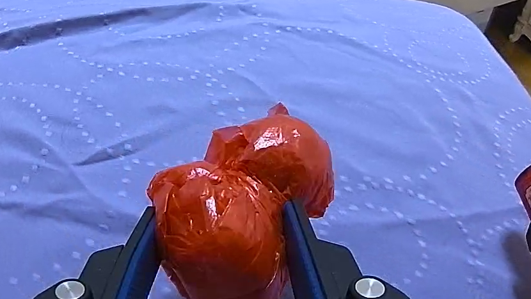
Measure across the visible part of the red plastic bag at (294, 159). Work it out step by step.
Physical size ≈ 4.0 cm
Edge pixels: (233, 126), (333, 180)
Apparent size = sqrt((333 - 233)^2 + (180 - 126)^2) = 114 px
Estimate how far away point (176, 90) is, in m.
0.241
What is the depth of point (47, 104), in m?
0.225
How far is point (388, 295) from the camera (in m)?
0.071
